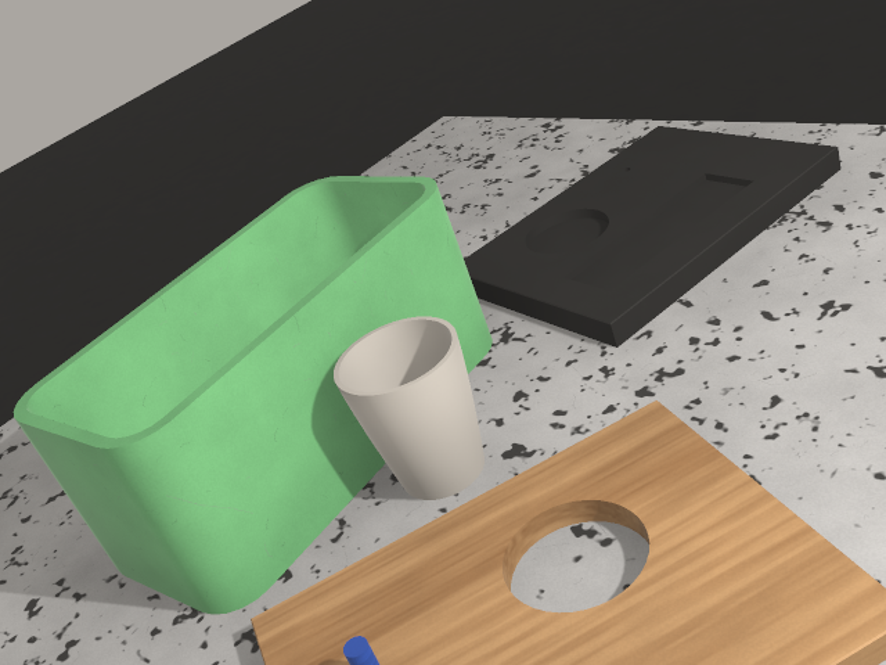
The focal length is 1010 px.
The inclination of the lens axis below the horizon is 30°.
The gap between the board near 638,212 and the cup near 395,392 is 7.1 centimetres.
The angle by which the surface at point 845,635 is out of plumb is 90°.
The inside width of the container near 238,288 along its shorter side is 7.7 centimetres.
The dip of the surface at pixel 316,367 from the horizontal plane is 90°.
